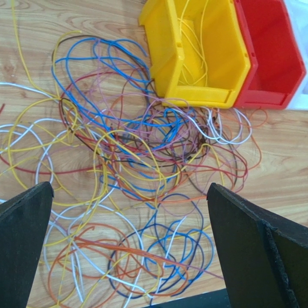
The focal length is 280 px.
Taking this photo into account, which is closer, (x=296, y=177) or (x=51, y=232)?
(x=51, y=232)

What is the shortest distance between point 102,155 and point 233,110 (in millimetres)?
249

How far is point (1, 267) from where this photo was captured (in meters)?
0.088

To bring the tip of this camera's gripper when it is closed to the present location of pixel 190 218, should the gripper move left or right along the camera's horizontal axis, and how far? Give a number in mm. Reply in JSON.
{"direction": "right", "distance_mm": 63}

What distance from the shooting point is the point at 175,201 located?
380 millimetres

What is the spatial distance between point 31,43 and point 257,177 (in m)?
0.388

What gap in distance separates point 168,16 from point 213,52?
0.379ft

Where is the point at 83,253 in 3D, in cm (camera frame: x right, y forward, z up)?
(-8.1, 30.8, -11.4)

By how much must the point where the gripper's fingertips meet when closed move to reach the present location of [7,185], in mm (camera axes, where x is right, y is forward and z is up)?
(-145, 138, -14)

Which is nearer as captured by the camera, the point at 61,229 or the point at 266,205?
the point at 61,229

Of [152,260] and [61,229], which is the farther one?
[152,260]

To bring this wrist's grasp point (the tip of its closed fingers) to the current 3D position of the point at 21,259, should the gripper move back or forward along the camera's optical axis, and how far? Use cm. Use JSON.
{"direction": "back", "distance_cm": 4.5}

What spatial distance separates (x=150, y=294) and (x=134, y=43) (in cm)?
34.3

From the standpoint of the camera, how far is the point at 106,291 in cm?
31.1

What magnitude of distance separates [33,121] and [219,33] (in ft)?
0.978

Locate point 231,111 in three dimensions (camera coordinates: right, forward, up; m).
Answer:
(0.127, 0.472, 0.070)

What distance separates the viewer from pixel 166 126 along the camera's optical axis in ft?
1.287

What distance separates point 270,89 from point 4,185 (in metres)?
0.445

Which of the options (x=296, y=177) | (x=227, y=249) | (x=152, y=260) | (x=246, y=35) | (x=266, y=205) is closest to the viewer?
(x=227, y=249)

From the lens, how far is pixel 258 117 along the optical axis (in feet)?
1.645

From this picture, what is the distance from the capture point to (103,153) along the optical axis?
13.56 inches

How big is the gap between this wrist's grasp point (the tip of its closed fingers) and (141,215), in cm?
21.2

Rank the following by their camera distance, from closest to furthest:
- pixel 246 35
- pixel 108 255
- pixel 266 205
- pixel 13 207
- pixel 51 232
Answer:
pixel 13 207, pixel 51 232, pixel 108 255, pixel 246 35, pixel 266 205

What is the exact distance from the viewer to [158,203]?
36.8 centimetres

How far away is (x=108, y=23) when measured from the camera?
0.398 meters

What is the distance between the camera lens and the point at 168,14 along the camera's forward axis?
349 mm

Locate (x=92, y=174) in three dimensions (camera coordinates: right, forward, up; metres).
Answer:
(-0.075, 0.334, -0.025)
